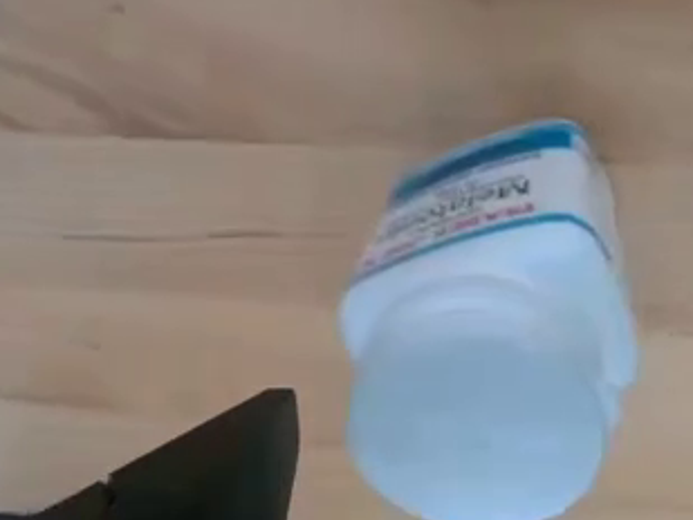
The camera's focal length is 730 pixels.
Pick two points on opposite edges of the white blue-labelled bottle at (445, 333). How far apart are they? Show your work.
Actual size ≈ 4.8 cm
Endpoints: (344, 346), (631, 312)
Size in pixels = √((631 − 344)² + (346 − 312)²) = 289 px
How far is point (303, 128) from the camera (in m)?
0.17
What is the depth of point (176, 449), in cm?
8.3
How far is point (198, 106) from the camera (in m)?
0.18
